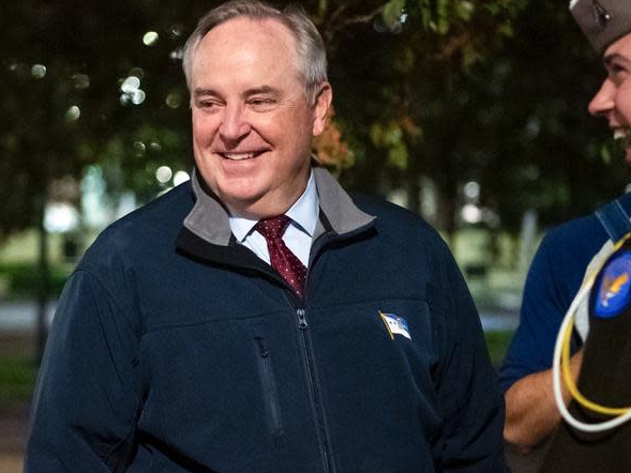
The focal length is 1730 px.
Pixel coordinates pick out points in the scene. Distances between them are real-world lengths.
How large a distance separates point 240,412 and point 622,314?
125cm

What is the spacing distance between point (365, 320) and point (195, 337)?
36cm

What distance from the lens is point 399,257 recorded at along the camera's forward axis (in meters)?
3.79

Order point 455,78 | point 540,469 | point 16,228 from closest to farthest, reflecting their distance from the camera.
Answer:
point 540,469 < point 455,78 < point 16,228

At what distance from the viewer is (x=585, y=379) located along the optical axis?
238 cm

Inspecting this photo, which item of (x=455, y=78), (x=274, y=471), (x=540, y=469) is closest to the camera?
(x=540, y=469)

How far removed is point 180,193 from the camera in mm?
3836

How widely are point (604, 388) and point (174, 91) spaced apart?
1087cm

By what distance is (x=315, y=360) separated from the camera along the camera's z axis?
11.6ft

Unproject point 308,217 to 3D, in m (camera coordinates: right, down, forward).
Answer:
(-0.02, -0.04, 3.83)

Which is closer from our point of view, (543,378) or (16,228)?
(543,378)

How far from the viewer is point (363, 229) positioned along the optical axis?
3758mm

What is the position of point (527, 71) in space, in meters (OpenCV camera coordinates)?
(1.80, -1.41, 14.72)

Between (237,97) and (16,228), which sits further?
(16,228)

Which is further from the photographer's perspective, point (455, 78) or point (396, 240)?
point (455, 78)

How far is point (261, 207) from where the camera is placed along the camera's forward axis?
148 inches

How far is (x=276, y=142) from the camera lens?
3767 millimetres

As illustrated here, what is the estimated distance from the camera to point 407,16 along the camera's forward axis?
260 inches

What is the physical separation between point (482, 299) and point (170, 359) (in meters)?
30.5

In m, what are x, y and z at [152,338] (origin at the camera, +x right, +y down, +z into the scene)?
(-0.33, 0.21, 3.53)

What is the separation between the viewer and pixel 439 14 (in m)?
5.85

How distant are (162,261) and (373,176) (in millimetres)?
15645

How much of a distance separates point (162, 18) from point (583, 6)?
33.4 ft
